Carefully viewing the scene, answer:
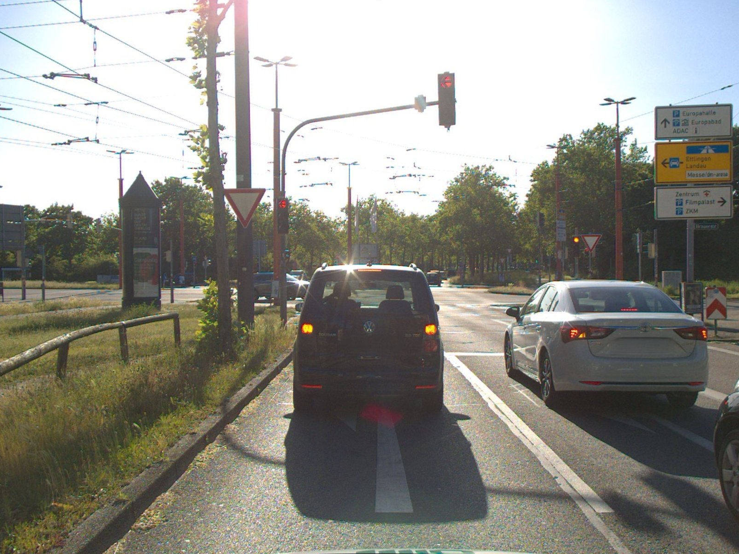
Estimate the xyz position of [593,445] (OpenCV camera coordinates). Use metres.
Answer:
(2.07, 1.48, 6.87)

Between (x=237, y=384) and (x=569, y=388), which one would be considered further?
(x=237, y=384)

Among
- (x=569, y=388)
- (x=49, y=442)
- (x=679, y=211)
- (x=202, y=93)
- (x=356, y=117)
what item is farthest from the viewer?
(x=679, y=211)

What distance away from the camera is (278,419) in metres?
7.97

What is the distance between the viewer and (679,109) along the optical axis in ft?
73.0

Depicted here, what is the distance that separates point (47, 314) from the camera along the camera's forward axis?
86.9 ft

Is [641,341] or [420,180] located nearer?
[641,341]

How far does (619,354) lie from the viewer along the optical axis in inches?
323

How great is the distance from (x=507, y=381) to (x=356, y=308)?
274 cm

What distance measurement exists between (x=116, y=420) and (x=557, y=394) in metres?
4.98

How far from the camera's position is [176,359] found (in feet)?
32.6

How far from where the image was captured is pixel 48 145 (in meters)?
22.2

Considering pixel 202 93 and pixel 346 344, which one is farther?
pixel 202 93

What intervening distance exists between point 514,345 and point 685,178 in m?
13.7

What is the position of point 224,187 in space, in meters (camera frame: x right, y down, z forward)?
(-2.42, -1.43, 12.44)

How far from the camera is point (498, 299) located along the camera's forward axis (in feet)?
142

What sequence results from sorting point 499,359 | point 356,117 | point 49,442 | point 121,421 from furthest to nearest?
point 356,117 > point 499,359 > point 121,421 > point 49,442

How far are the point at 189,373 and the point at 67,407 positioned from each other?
285 centimetres

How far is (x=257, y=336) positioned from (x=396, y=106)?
6654 millimetres

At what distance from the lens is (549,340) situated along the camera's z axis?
8966 millimetres

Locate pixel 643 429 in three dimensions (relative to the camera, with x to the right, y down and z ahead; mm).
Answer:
(2777, 1473, 7550)

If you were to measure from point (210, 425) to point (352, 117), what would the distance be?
39.0 ft

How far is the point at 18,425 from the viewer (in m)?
5.61
